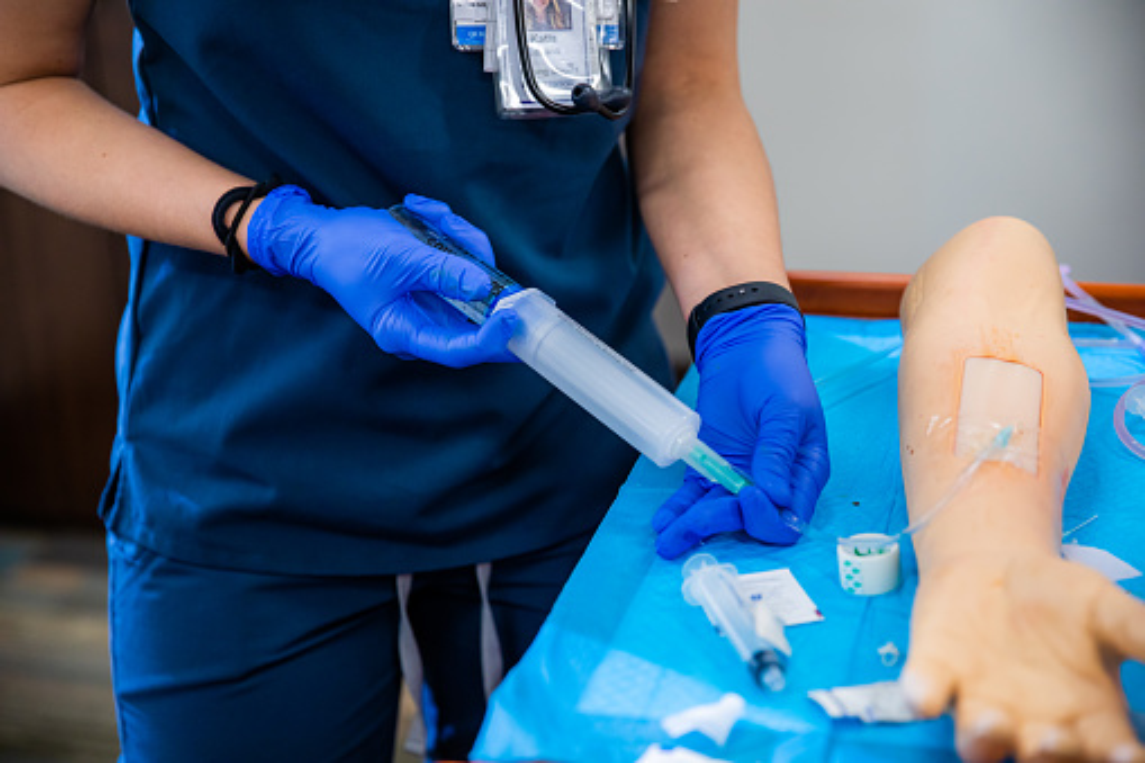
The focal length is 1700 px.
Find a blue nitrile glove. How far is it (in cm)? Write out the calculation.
Location: (385, 273)
Edge pixels: (255, 210), (511, 336)
Size in the image = √((511 − 255)² + (336 − 210)²) = 285 px
Physical size ≈ 17.9 cm
Depth = focal length × physical size / size in the image = 1700 × 17.9 / 285 = 106.8 cm
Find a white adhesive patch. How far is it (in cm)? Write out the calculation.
Location: (999, 410)
Edge pixels: (990, 358), (1008, 462)
Size in the image = √((1008 − 990)² + (462 − 358)²) = 106 px
Physical size ≈ 6.4 cm
Depth = focal length × physical size / size in the image = 1700 × 6.4 / 106 = 102.6 cm
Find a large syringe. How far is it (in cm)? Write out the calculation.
Location: (588, 367)
Edge pixels: (390, 210), (736, 489)
Size in the image = √((736 − 390)² + (489 − 210)²) = 444 px
Physical size ≈ 26.6 cm
Depth = focal length × physical size / size in the image = 1700 × 26.6 / 444 = 101.8 cm
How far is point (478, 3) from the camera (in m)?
1.102
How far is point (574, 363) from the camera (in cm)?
102.0
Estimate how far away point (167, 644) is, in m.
1.135
